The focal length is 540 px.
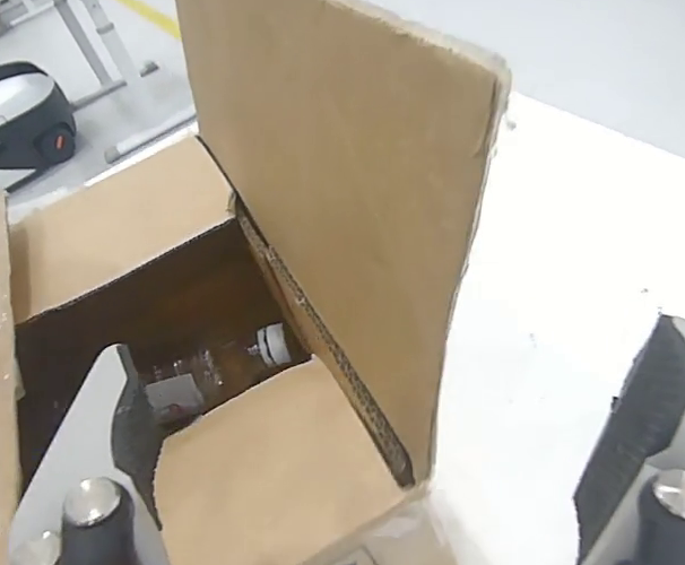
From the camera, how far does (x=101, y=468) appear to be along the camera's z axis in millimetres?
90

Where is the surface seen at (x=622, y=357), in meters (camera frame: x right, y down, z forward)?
(0.187, 0.052, 0.348)

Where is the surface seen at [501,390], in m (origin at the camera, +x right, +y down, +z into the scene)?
(0.104, 0.076, 0.356)

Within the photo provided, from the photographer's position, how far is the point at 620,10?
2.10m

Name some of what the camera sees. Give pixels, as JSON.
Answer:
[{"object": "white cap", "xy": [269, 342]}]

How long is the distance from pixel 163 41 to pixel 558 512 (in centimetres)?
338.5

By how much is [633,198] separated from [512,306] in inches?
6.11

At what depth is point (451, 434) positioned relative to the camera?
343mm

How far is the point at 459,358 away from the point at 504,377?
3.6cm

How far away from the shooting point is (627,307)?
374mm

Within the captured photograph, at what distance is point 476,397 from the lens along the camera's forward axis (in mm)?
357

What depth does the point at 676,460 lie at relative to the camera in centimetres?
7.2

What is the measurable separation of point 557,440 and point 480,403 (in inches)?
2.18

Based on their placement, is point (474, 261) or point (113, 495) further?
point (474, 261)

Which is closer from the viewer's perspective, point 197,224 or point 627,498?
point 627,498

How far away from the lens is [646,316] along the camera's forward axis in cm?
36.4

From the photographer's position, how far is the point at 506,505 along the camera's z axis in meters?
0.30
